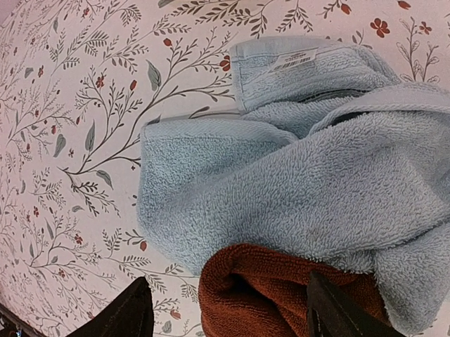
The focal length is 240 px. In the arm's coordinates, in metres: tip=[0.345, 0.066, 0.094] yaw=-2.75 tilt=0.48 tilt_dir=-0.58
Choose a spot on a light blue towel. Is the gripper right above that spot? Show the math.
Light blue towel: pixel (302, 182)
Where the gripper would land: (233, 280)
Error right in the picture ≈ 0.029 m
Error up in the picture ≈ 0.044 m
Picture right, in the arm's axes = (cos(yaw), sin(yaw)) = (cos(-2.75), sin(-2.75)) = (-0.924, -0.382)
Picture up, in the arm's axes = (-sin(yaw), cos(yaw)) = (0.382, -0.924)
Move = error right × picture right + error up × picture up = 0.029 × (-0.924, -0.382) + 0.044 × (0.382, -0.924) = (-0.010, -0.052) m
Target = tip + move = (0.345, 0.066) + (-0.010, -0.052) = (0.335, 0.014) m
Length of the move = √((-0.010)² + (-0.052)²) = 0.053 m
Lined up (within 0.02 m)? 0.053 ≥ 0.02, so no
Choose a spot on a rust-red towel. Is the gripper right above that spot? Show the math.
Rust-red towel: pixel (274, 287)
Where the gripper would land: (233, 280)
Error right in the picture ≈ 0.019 m
Error up in the picture ≈ -0.001 m
Picture right, in the arm's axes = (cos(yaw), sin(yaw)) = (cos(-2.75), sin(-2.75)) = (-0.924, -0.382)
Picture up, in the arm's axes = (-sin(yaw), cos(yaw)) = (0.382, -0.924)
Move = error right × picture right + error up × picture up = 0.019 × (-0.924, -0.382) + (-0.001) × (0.382, -0.924) = (-0.018, -0.006) m
Target = tip + move = (0.345, 0.066) + (-0.018, -0.006) = (0.327, 0.060) m
Length of the move = √((-0.018)² + (-0.006)²) = 0.019 m
Lined up (within 0.02 m)? 0.019 < 0.02, so yes
